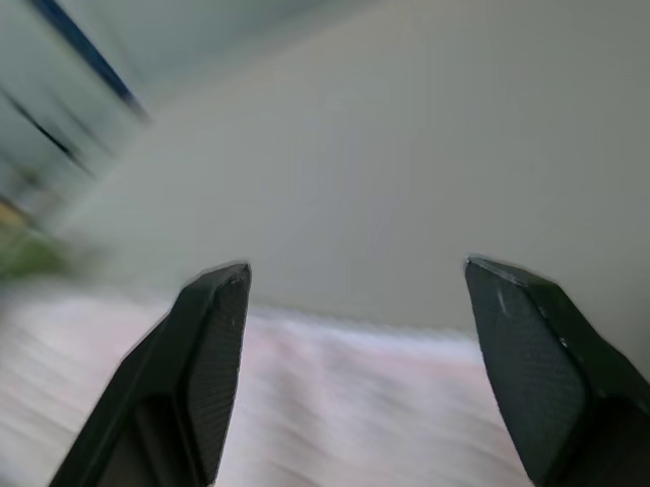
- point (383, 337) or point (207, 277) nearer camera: Point (207, 277).
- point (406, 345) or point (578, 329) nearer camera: Point (578, 329).
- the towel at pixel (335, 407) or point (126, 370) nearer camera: Point (126, 370).
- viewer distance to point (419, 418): 153 mm.
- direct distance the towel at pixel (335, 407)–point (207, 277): 115 mm.
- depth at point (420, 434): 149 mm.
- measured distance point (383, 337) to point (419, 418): 42 mm.
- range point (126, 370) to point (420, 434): 121 mm.
